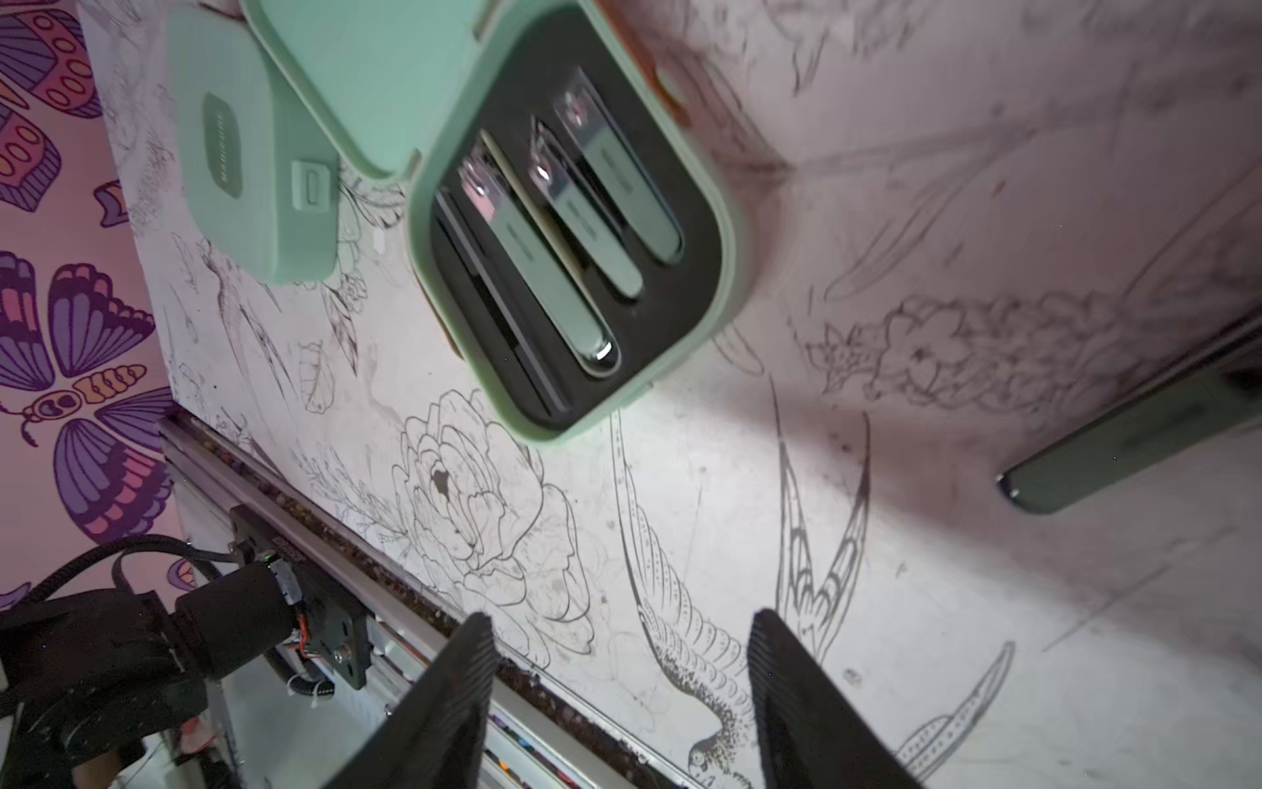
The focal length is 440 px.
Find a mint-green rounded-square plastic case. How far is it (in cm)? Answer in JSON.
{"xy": [392, 67], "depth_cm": 16.4}
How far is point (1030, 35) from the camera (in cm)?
8.6
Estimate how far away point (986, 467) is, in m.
0.105
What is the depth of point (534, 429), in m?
0.163
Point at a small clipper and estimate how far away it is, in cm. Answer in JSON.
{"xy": [580, 108], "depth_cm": 12.7}
